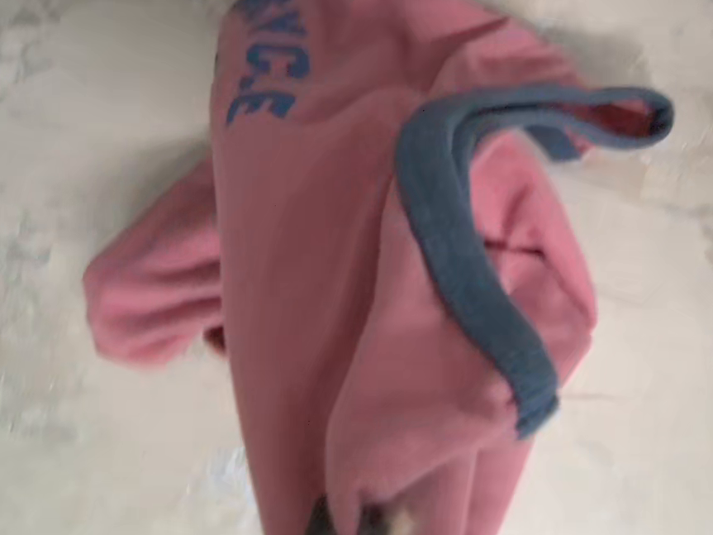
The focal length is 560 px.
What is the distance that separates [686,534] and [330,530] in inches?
12.53

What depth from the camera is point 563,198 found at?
1.094ft

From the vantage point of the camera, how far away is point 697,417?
32.9 cm

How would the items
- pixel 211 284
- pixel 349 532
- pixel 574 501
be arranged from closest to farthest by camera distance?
pixel 349 532 → pixel 211 284 → pixel 574 501

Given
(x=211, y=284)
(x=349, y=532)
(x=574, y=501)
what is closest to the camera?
(x=349, y=532)

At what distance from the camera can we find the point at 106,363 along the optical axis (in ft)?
1.02

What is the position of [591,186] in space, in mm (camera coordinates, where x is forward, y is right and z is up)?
(336, 142, 47)

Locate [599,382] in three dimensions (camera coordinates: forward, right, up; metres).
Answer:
(0.327, 0.138, -0.060)

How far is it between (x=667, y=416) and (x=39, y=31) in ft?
1.40

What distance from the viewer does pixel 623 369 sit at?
329mm

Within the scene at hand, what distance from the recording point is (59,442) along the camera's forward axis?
0.31 m

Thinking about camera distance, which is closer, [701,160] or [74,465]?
[74,465]

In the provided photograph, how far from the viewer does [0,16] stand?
0.32 metres

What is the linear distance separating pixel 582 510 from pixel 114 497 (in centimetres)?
25.4

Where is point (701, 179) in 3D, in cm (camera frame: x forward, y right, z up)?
(34.0, 21.1, 5.1)

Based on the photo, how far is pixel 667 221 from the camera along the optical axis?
33.7cm

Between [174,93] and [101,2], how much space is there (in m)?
0.07

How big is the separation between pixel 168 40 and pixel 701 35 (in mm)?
338

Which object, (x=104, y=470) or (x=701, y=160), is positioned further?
(x=701, y=160)

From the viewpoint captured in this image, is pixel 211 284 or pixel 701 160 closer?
pixel 211 284

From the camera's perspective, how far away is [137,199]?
320 millimetres

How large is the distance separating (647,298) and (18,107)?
1.267 ft

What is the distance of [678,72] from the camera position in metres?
0.34
